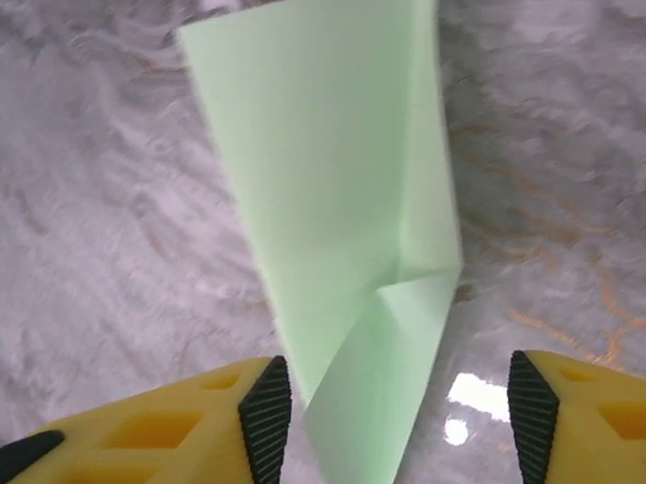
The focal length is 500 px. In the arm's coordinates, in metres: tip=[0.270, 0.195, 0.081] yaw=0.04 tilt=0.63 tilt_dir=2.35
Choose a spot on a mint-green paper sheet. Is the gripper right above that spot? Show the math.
Mint-green paper sheet: pixel (317, 85)
Where the gripper would land: (495, 301)
Gap right in the image ≈ -0.043 m
Gap up in the image ≈ 0.068 m
Image right, in the arm's axes = (cos(yaw), sin(yaw)) = (cos(0.04), sin(0.04)) = (0.999, 0.040)
Image up, in the arm's axes = (-sin(yaw), cos(yaw)) = (-0.040, 0.999)
Move = gap right · image right + gap up · image up = -0.043 · (0.999, 0.040) + 0.068 · (-0.040, 0.999) = (-0.046, 0.066) m
New position = tip + move = (0.270, 0.195) + (-0.046, 0.066) = (0.224, 0.261) m
Length of the move = √((-0.046)² + 0.066²) = 0.080 m
Lined up (within 0.02 m)? 0.080 ≥ 0.02, so no
